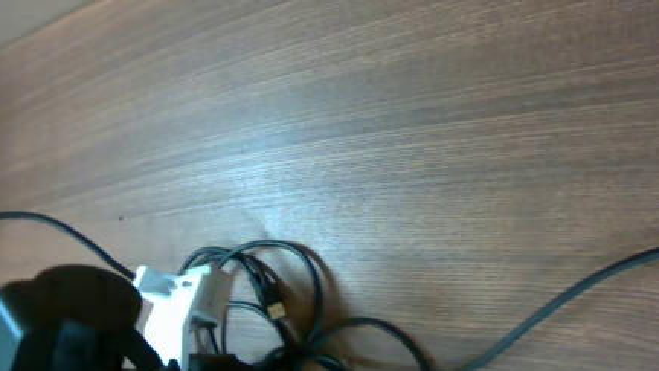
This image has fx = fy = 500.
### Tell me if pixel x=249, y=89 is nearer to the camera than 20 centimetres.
no

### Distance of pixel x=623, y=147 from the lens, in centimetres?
Pixel x=623, y=147 sits about 30.7 centimetres away.

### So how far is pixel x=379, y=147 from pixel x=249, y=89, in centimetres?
Roughly 15.0 centimetres.

